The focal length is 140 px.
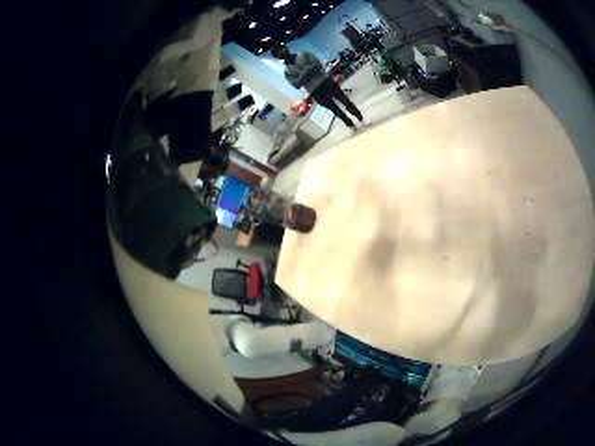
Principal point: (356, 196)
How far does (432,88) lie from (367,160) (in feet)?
5.344

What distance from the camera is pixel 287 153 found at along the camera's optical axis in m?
3.299

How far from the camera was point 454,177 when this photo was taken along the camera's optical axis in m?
0.297

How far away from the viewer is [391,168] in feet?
1.422

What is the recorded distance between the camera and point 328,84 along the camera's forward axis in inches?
56.41

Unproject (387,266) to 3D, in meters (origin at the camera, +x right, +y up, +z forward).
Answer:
(0.075, -0.173, 0.318)

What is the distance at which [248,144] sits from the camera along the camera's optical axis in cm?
320.6

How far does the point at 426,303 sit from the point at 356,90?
161.80 inches

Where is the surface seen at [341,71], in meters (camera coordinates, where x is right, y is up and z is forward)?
(-0.586, 4.608, 4.010)

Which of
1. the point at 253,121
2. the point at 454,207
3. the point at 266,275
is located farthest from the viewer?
the point at 253,121

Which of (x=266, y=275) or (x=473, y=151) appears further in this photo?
(x=266, y=275)

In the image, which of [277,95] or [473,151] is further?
[277,95]

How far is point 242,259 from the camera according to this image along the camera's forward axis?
1.829m

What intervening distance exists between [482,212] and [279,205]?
1.923ft

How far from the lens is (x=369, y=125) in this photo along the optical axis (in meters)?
1.964

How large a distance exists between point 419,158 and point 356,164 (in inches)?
10.00

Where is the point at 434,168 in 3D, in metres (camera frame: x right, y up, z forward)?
(0.206, 0.076, 0.341)

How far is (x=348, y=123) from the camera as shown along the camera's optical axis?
2.021 m

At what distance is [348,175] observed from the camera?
1.821ft

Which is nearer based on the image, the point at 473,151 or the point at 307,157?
the point at 473,151

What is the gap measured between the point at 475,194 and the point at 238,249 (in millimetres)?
2909

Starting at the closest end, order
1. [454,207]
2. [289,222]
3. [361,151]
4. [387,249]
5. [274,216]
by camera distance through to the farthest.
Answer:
1. [454,207]
2. [387,249]
3. [274,216]
4. [289,222]
5. [361,151]

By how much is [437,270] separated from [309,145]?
11.007 ft
